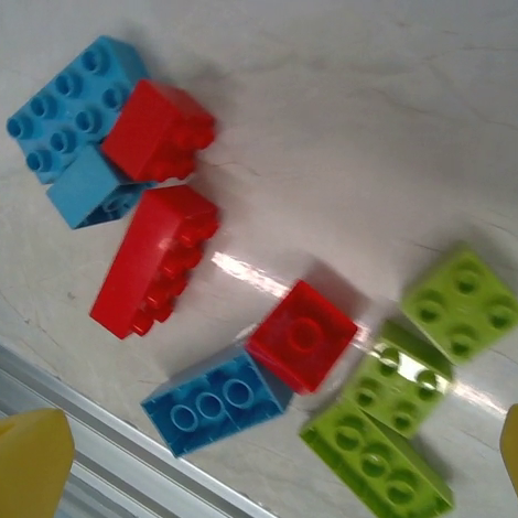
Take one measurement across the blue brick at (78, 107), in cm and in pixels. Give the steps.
Actual size ≈ 6.4 cm
Opposite edges: (25, 155), (138, 54)
Apparent size = sqrt((138 - 25)^2 + (155 - 54)^2) = 152 px
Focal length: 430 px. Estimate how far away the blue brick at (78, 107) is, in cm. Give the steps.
Distance from the camera = focal length * actual size / apparent size = 430 * 6.4 / 152 = 18.1 cm
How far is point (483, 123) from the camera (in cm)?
15.1
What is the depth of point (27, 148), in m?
0.189
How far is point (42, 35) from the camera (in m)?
0.194
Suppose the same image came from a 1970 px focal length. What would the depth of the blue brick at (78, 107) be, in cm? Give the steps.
Distance from the camera = focal length * actual size / apparent size = 1970 * 6.4 / 152 = 82.9 cm
